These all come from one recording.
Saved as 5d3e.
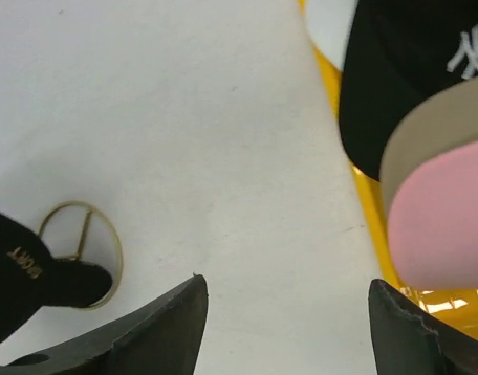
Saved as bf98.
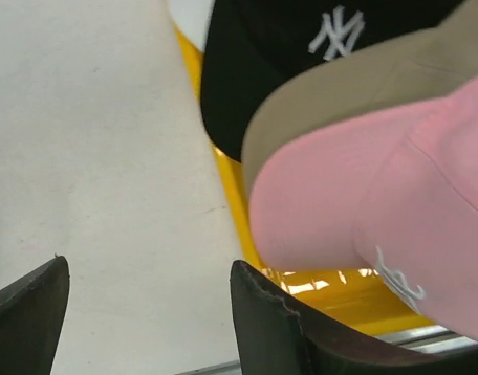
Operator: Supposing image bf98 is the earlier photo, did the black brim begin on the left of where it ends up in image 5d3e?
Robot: yes
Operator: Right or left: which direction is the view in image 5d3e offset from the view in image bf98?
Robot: left
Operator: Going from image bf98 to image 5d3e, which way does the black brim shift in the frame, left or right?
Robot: right
